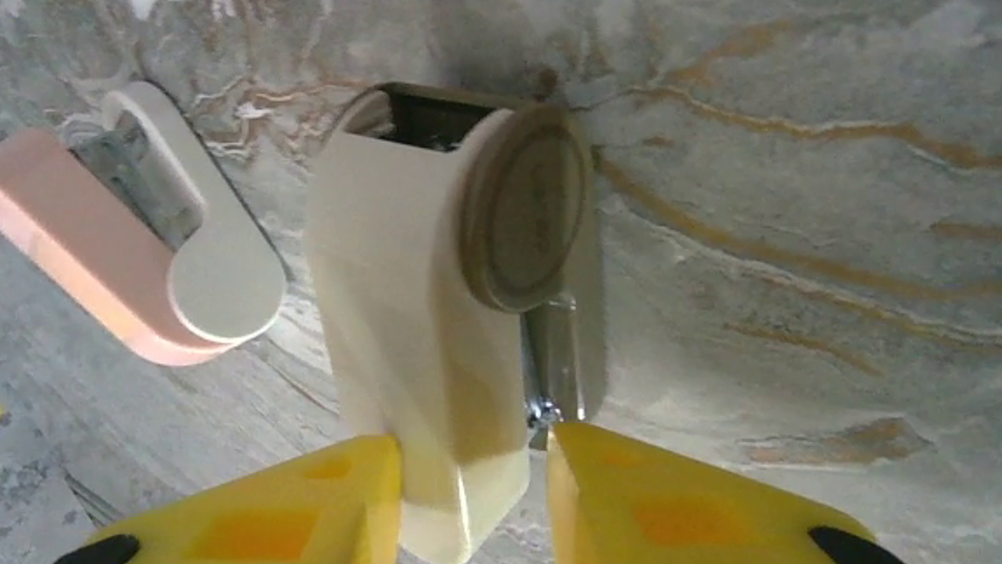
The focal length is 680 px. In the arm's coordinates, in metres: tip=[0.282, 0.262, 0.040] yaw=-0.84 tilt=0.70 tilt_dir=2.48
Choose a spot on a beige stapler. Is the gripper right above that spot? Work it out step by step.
Beige stapler: at (454, 251)
Going straight down, the gripper lands at: (474, 458)
Offset right in the image: about -0.001 m
Offset up in the image: about 0.035 m
Image right, in the arm's axes = (cos(yaw), sin(yaw)) = (cos(-0.84), sin(-0.84)) = (0.667, -0.745)
Image up, in the arm's axes = (-sin(yaw), cos(yaw)) = (0.745, 0.667)
Move = offset right * image right + offset up * image up = -0.001 * (0.667, -0.745) + 0.035 * (0.745, 0.667) = (0.025, 0.024) m
Goal = tip + move = (0.282, 0.262) + (0.025, 0.024) = (0.307, 0.286) m
Distance to move = sqrt(0.025^2 + 0.024^2) = 0.035 m
Lined up (within 0.02 m)? 0.035 >= 0.02, so no
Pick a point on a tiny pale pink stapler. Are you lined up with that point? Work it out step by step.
Tiny pale pink stapler: at (129, 218)
Going straight down, the gripper lands at: (474, 458)
Offset right in the image: about -0.094 m
Offset up in the image: about 0.002 m
Image right, in the arm's axes = (cos(yaw), sin(yaw)) = (cos(-0.84), sin(-0.84)) = (0.667, -0.745)
Image up, in the arm's axes = (-sin(yaw), cos(yaw)) = (0.745, 0.667)
Move = offset right * image right + offset up * image up = -0.094 * (0.667, -0.745) + 0.002 * (0.745, 0.667) = (-0.061, 0.071) m
Goal = tip + move = (0.282, 0.262) + (-0.061, 0.071) = (0.221, 0.333) m
Distance to move = sqrt((-0.061)^2 + 0.071^2) = 0.094 m
Lined up (within 0.02 m)? 0.094 >= 0.02, so no
